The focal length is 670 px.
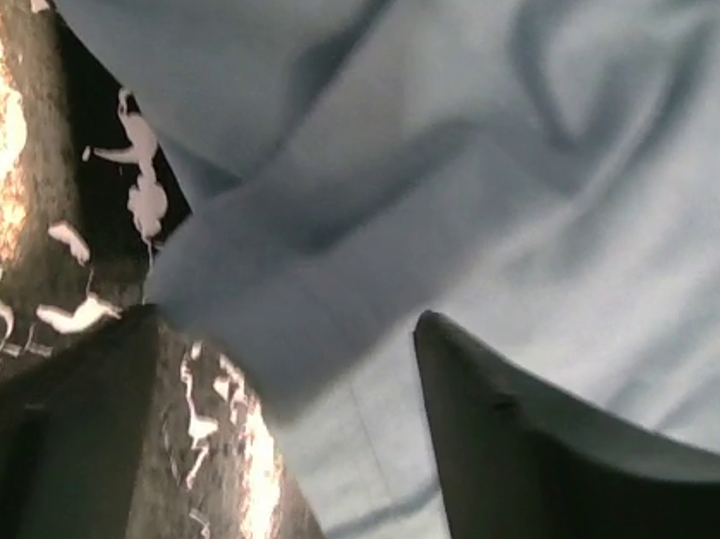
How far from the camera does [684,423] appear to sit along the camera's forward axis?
0.711ft

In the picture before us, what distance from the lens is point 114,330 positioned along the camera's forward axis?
0.403 ft

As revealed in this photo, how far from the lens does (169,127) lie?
0.422 ft

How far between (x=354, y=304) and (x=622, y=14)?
81mm

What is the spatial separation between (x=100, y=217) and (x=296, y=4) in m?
0.065

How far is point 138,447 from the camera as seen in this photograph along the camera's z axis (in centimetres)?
13.1

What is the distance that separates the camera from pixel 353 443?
0.191m

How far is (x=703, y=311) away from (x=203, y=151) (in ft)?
0.477

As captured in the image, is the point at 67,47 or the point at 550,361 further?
the point at 550,361

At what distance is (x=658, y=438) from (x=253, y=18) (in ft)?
0.296

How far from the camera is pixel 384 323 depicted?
5.73 inches

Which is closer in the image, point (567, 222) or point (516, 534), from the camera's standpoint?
point (516, 534)

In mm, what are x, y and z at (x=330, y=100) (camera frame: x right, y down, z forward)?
(-6, -32, 127)

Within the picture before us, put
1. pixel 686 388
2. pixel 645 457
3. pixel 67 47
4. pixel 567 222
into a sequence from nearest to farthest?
pixel 645 457 < pixel 67 47 < pixel 567 222 < pixel 686 388

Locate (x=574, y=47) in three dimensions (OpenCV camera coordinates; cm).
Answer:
(4.3, -4.5, 13.8)

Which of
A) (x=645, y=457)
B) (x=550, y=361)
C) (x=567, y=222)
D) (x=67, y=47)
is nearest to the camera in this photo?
(x=645, y=457)

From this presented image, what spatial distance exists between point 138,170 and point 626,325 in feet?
0.445

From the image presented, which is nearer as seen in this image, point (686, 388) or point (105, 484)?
point (105, 484)

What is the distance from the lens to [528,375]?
10.8 centimetres

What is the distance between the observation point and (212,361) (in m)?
0.174

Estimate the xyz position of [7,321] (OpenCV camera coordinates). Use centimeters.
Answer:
(-8.4, 1.3, 15.2)

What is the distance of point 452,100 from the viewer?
0.444 feet
